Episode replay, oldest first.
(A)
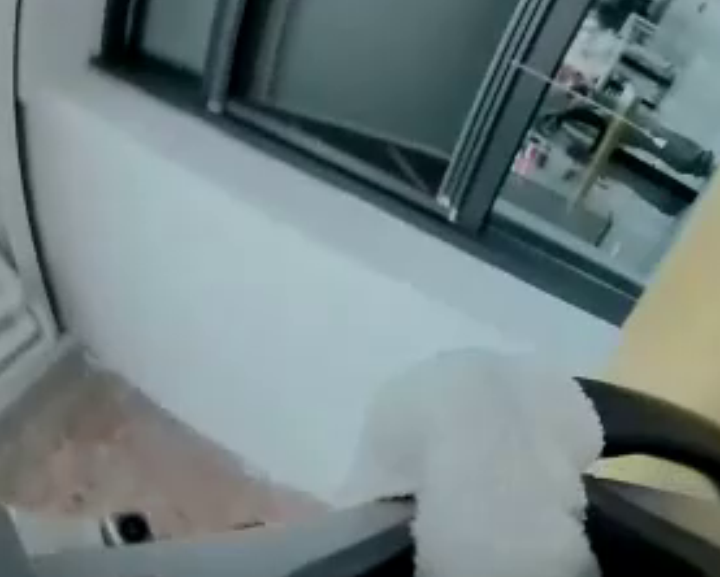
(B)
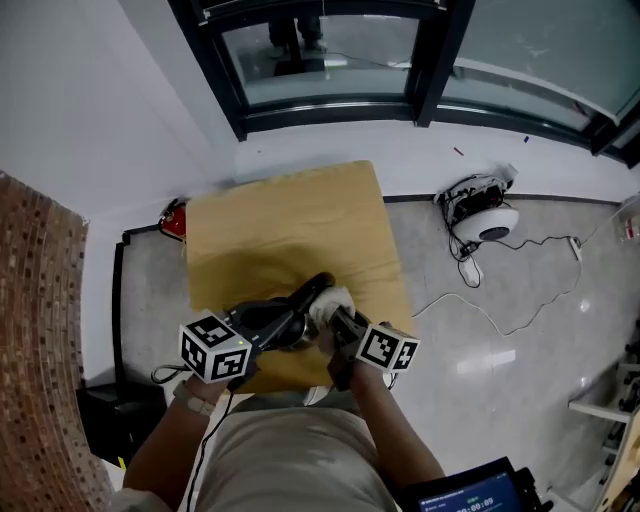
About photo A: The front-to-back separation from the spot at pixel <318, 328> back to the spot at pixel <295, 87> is 215 millimetres.
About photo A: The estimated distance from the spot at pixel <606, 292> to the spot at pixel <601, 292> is 27 millimetres.
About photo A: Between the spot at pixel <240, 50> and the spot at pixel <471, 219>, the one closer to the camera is the spot at pixel <471, 219>.
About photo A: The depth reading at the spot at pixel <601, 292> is 927 millimetres.
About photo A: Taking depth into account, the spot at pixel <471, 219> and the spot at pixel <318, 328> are 469 millimetres apart.
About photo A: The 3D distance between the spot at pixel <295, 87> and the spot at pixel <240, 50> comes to 196 millimetres.
